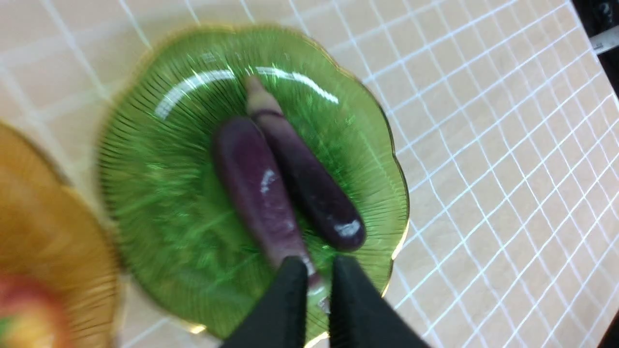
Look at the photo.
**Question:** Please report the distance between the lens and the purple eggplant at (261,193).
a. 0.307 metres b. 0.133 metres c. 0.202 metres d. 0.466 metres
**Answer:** a

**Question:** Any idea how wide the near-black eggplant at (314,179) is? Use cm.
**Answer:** 2.8 centimetres

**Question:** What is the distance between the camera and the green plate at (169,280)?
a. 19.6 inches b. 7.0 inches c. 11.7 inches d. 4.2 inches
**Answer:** c

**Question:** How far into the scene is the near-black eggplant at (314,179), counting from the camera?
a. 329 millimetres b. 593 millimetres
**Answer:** a

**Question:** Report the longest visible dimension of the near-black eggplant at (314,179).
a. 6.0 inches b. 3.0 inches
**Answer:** a

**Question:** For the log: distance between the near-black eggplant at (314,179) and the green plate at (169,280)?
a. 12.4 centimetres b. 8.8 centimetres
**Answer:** a

